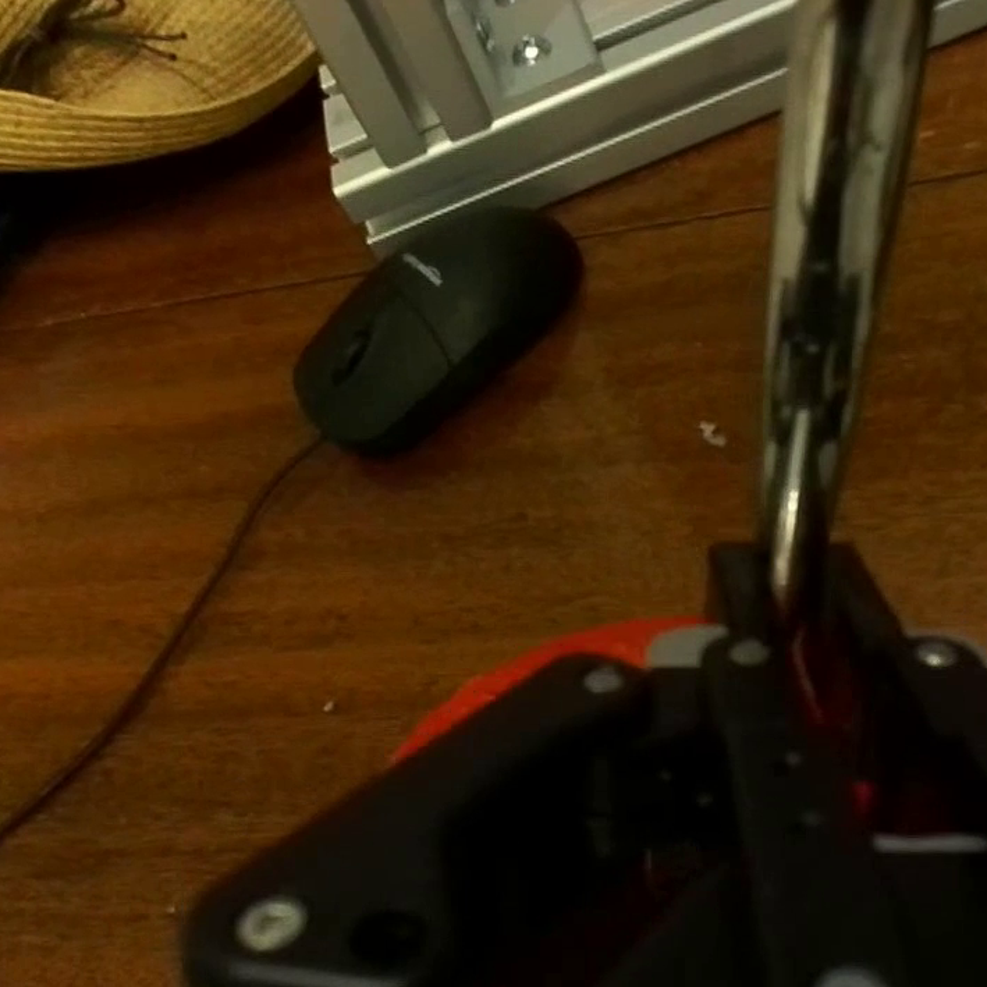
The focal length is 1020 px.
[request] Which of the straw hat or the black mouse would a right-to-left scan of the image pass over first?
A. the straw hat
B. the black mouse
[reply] B
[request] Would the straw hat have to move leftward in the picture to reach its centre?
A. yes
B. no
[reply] B
